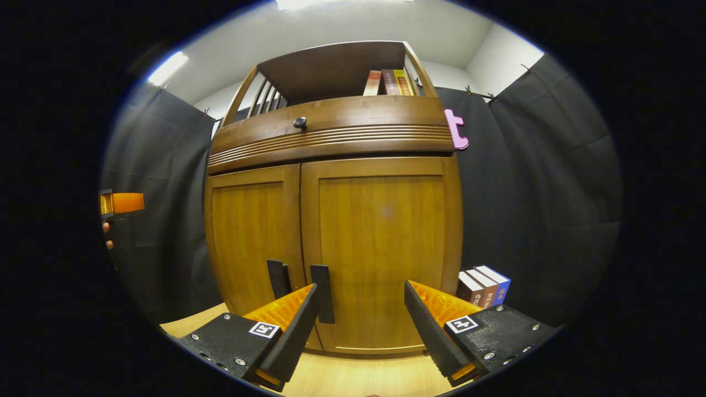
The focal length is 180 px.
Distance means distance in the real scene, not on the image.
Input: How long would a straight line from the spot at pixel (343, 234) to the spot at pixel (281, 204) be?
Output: ~13.3 centimetres.
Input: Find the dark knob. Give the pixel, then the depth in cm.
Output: (299, 122), 29.7 centimetres
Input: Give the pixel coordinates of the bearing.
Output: This photo doesn't show any bearing.
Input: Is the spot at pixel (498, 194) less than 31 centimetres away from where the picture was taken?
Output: Nope.
